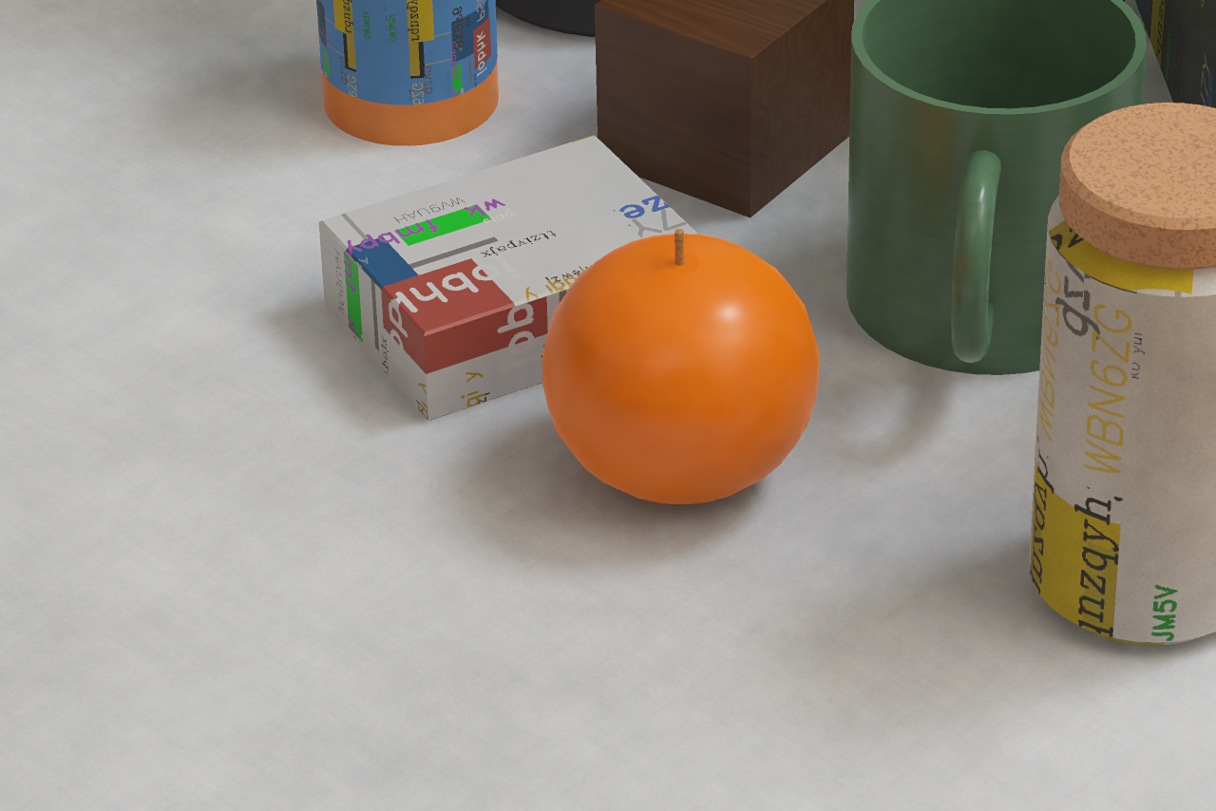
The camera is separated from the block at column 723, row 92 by 120.5 cm.
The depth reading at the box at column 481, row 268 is 115.1 cm.
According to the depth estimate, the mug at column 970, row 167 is 110.5 cm from the camera.
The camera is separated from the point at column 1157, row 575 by 103.7 cm.
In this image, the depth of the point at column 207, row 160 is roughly 125.7 cm.
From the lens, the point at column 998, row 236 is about 112.9 cm away.
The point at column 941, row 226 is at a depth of 113.2 cm.
